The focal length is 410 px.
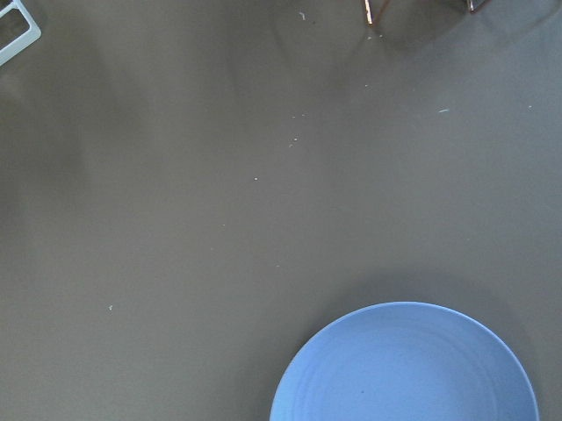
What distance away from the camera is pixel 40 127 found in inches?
13.87

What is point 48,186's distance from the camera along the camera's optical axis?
1.163 feet

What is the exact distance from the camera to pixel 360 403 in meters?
0.365

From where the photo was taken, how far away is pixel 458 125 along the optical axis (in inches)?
14.10

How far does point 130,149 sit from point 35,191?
0.297ft

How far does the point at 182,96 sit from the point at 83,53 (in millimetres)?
92

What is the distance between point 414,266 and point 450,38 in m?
0.202

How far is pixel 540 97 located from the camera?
35.8 centimetres

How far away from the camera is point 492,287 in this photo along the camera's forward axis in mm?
366

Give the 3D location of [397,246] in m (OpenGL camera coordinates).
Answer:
(0.103, -0.030, -0.362)

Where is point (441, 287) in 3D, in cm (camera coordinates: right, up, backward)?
(14.3, -6.7, -36.5)

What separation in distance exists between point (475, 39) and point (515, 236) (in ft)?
0.580

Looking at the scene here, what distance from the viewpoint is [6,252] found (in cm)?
35.6

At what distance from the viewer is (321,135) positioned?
35.7cm

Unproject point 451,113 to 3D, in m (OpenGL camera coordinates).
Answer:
(0.149, 0.087, -0.358)

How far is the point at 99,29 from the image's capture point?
1.148ft

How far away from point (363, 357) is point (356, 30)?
0.942ft

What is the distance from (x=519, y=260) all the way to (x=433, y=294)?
0.082 metres
